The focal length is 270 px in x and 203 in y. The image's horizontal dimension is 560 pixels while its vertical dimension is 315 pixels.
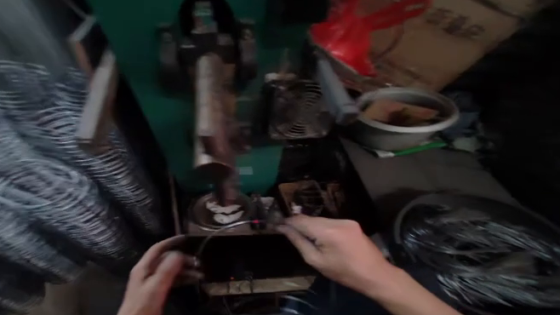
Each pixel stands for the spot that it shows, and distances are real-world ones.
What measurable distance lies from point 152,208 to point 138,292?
598 millimetres

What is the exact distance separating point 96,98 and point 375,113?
0.79 meters

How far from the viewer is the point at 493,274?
57.9cm

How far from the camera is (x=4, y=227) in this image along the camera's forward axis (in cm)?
55.9

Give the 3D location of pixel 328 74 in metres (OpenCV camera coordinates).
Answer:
(0.069, -0.161, 0.475)

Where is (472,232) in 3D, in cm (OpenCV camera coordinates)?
(43.8, 23.3, 64.2)

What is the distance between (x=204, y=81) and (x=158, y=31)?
0.596ft

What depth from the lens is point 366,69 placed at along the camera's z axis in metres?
0.62

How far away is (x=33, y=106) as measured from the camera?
2.078ft

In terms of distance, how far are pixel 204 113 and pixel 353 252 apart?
261 mm

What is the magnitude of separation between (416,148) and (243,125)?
1.973ft

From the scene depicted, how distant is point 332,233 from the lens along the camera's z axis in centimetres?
25.2

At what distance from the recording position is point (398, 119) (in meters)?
0.93

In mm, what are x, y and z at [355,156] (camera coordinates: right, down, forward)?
(240, 6, 936)

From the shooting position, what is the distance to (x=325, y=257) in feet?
0.81

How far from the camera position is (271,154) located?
2.796ft

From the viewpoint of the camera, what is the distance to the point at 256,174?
2.992 feet

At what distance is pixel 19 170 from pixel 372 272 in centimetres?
72.5
